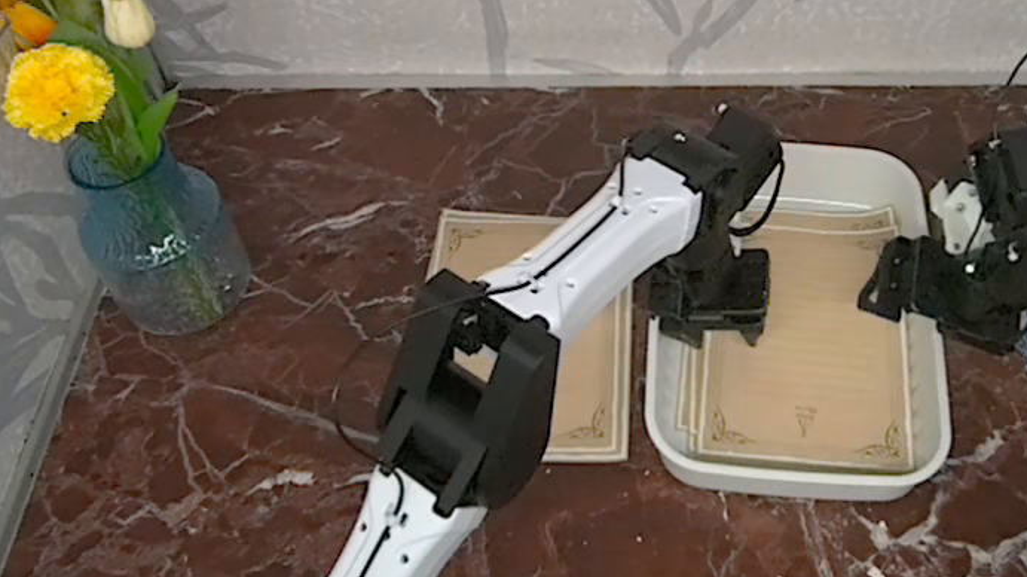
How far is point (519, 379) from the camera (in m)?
0.630
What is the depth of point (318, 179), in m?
1.149
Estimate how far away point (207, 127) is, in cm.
120.3
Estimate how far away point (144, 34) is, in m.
0.847
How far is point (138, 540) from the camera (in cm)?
90.5
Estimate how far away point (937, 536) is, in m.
0.905
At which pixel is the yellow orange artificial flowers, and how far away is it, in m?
(81, 72), 0.790 m
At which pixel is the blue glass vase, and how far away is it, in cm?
(164, 250), 94.6 cm
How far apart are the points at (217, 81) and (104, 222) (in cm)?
35.9
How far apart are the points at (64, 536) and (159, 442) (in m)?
0.101
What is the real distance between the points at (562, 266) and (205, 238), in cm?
44.3
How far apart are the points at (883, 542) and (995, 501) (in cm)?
10.7
